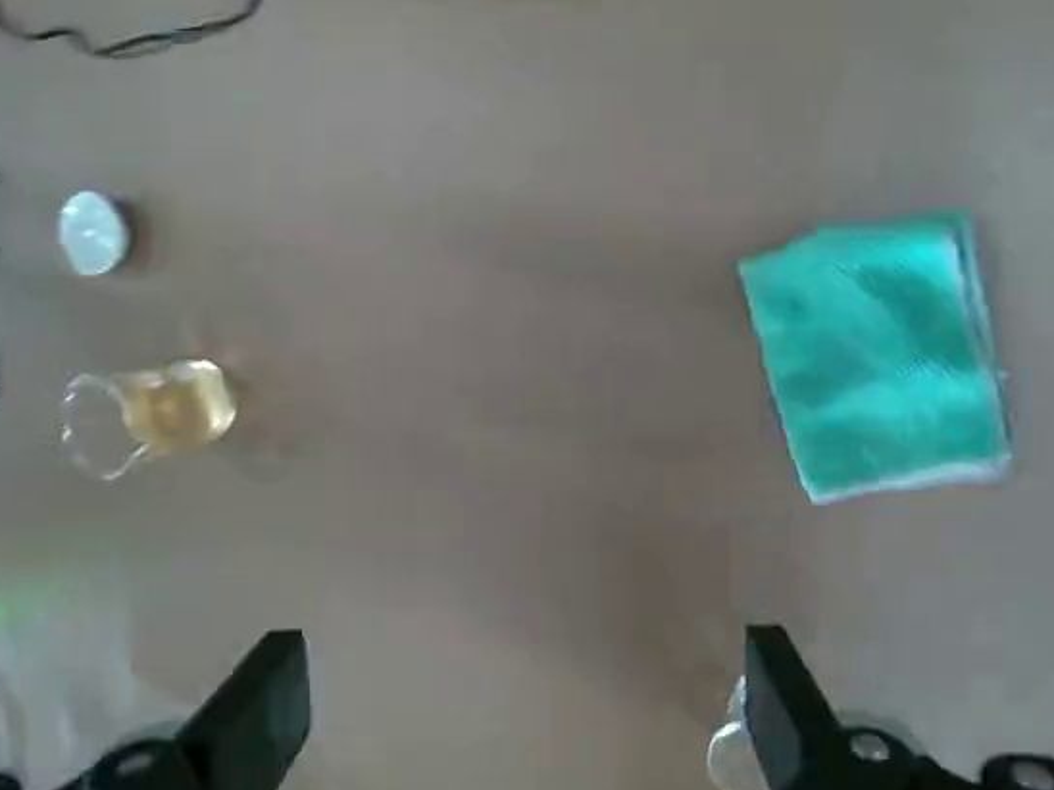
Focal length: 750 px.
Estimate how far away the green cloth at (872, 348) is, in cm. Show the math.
Physical span: about 14.6 cm
Edge pixels: (852, 224), (896, 486)
Span in the image = sqrt((896 - 852)^2 + (486 - 224)^2) = 266 px
Depth = focal length * physical span / span in the image = 750 * 14.6 / 266 = 41.2 cm
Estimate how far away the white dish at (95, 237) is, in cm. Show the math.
Physical span: about 6.5 cm
Edge pixels: (73, 196), (111, 267)
Span in the image = sqrt((111 - 73)^2 + (267 - 196)^2) = 81 px
Depth = focal length * physical span / span in the image = 750 * 6.5 / 81 = 60.2 cm
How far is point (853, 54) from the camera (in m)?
0.388
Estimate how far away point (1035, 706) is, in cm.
41.1
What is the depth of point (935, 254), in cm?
37.1
